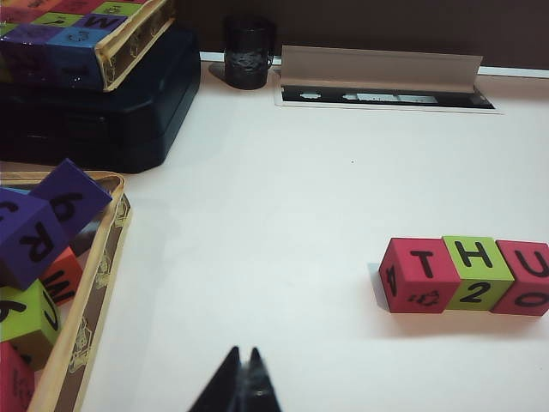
Does the red block at x=420, y=278 stretch wider than 5 in? -> No.
